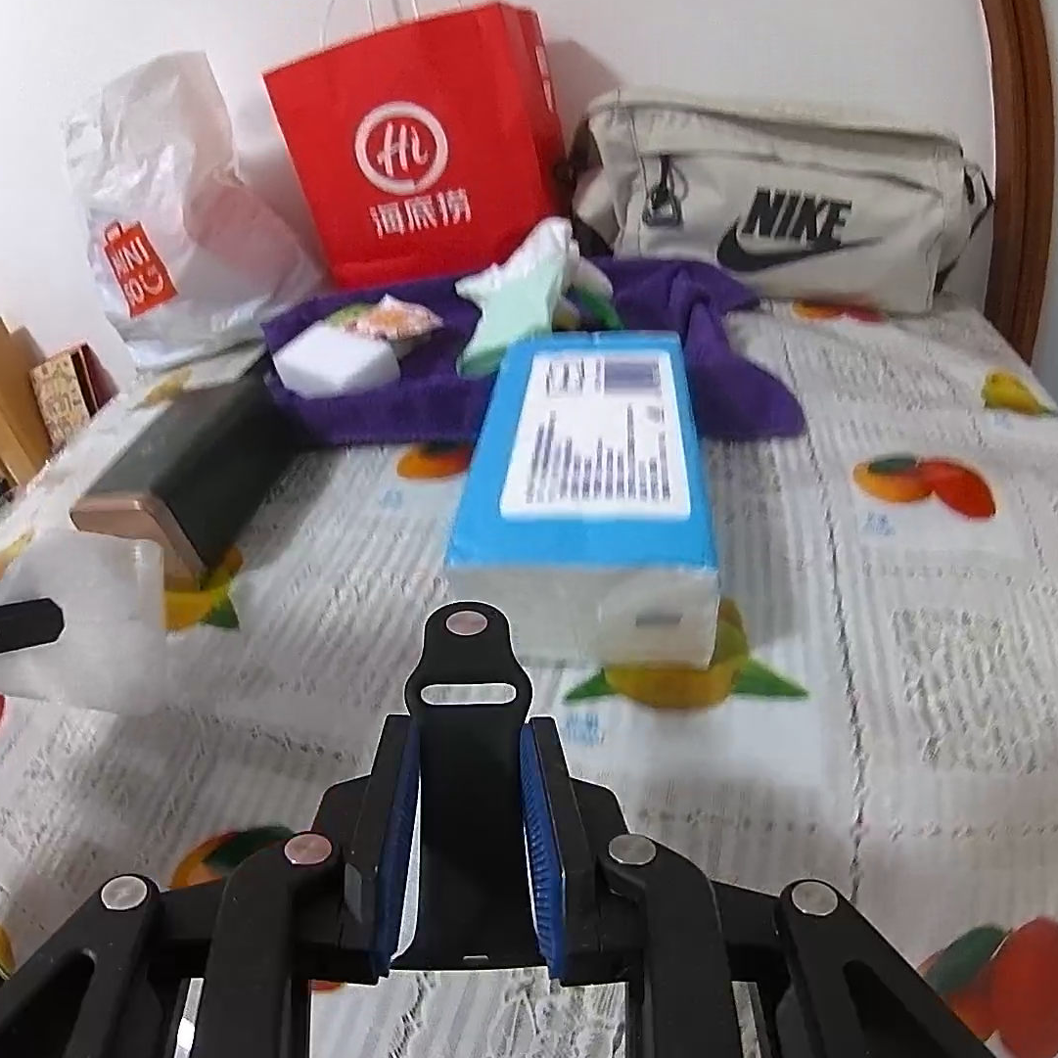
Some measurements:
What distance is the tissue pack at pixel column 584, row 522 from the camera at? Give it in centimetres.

19.3 centimetres

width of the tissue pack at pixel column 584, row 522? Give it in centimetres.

8.5 centimetres

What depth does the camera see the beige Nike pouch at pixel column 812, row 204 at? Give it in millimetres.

344 millimetres

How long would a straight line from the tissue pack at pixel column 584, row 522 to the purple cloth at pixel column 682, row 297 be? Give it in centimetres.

24.7 centimetres

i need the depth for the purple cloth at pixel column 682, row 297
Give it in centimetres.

34.5 centimetres

